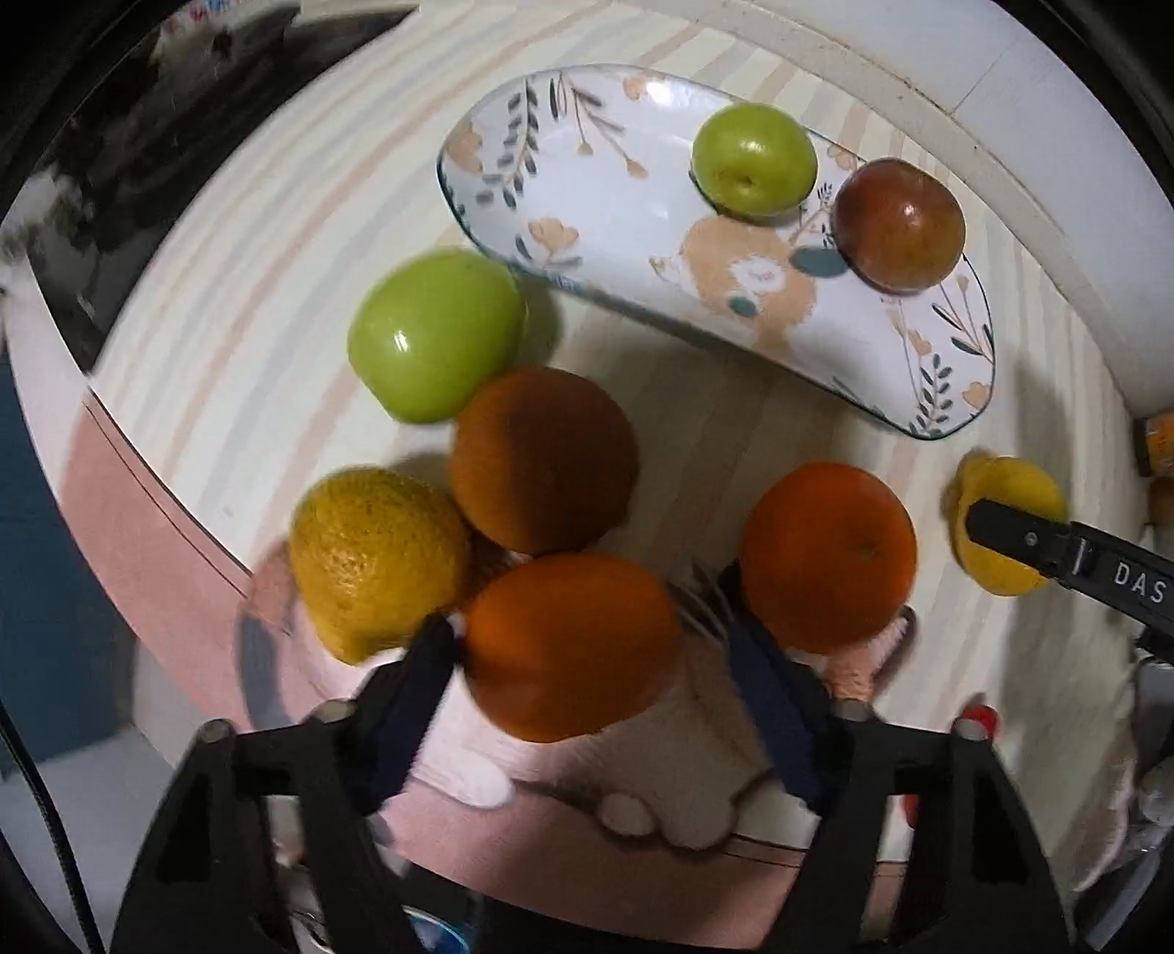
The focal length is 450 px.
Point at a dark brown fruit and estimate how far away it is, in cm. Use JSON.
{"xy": [544, 459], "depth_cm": 11.1}
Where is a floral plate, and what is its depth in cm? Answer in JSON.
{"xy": [602, 199], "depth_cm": 16.4}
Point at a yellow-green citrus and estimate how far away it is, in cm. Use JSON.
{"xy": [378, 562], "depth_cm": 10.4}
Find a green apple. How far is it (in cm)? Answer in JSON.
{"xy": [434, 335], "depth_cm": 11.3}
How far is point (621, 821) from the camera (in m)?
0.148
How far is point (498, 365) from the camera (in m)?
0.128
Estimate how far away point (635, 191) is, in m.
0.165
